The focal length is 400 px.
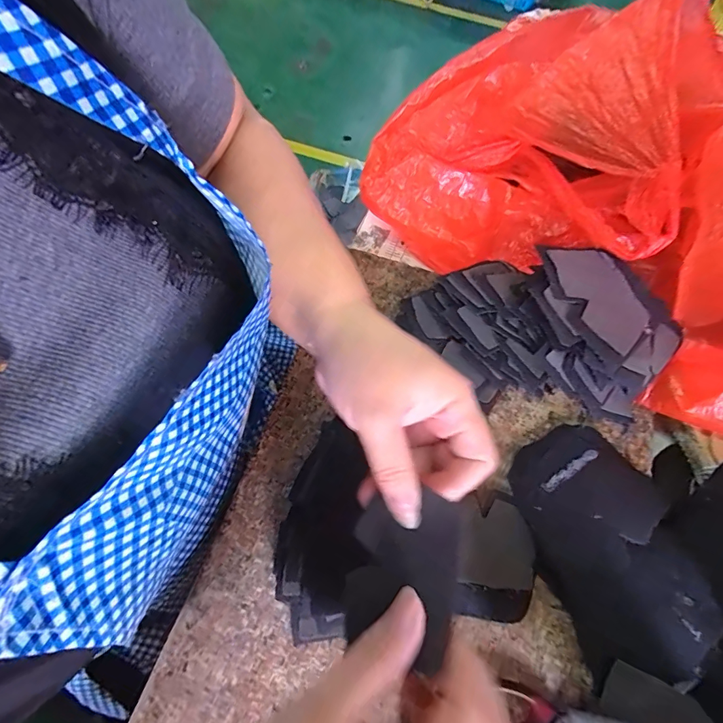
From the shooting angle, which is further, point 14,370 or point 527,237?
point 527,237

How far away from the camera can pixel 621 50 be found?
278mm

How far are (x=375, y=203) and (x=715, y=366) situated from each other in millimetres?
305

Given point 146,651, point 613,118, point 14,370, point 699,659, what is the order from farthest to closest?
point 146,651 → point 613,118 → point 699,659 → point 14,370

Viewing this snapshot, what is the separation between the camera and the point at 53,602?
0.135 m

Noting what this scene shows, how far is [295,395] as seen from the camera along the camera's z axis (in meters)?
0.328

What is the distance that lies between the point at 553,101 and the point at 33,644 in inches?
16.48

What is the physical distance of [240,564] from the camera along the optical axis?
0.282 meters

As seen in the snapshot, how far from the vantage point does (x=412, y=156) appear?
359 millimetres

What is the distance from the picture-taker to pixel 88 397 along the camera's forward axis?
0.481ft

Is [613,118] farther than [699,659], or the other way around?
[613,118]

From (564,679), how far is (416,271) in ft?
1.057

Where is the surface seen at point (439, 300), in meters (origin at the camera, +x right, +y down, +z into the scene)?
(0.065, -0.051, 0.335)

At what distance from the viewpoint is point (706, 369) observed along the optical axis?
0.303 m

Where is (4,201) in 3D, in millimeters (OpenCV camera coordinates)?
(-120, -54, 135)

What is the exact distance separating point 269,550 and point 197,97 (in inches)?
11.47

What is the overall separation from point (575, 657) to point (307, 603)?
0.182m

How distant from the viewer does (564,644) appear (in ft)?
0.881

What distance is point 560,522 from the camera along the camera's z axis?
281 mm

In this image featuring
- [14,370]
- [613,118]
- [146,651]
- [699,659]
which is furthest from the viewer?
[146,651]

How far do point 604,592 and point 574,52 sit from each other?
37.8cm

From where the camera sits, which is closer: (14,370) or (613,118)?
(14,370)

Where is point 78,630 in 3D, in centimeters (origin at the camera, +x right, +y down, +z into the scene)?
(-10.2, 9.7, 14.5)
